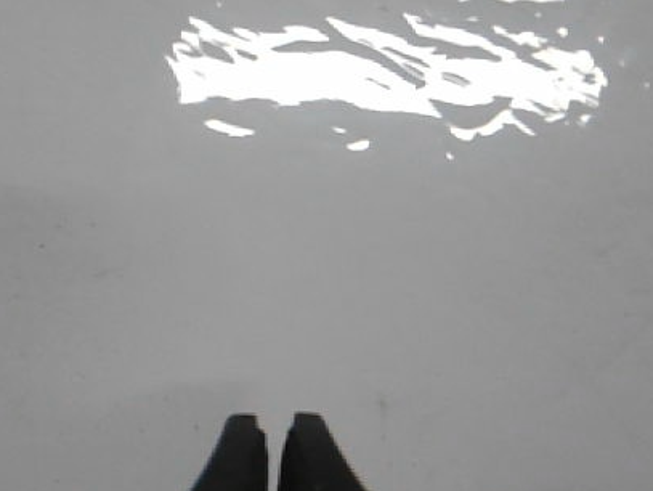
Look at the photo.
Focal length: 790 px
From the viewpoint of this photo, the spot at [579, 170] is 19.6 centimetres away.
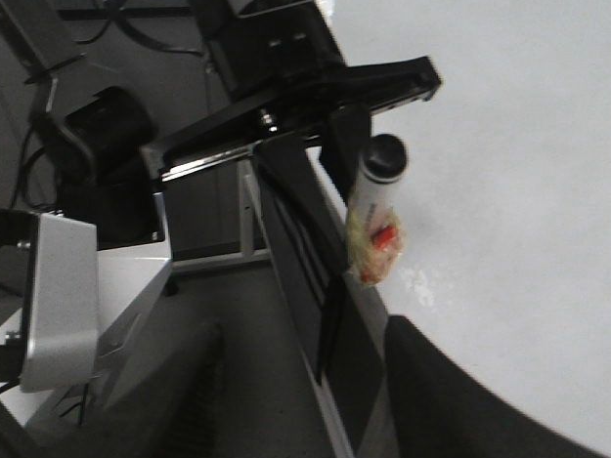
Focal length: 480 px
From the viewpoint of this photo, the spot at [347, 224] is 18.5 centimetres away.
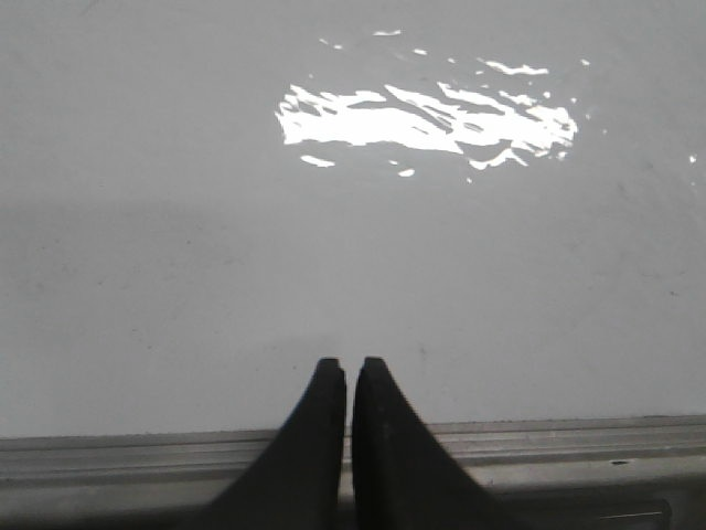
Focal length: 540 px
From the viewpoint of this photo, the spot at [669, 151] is 19.5 centimetres away.
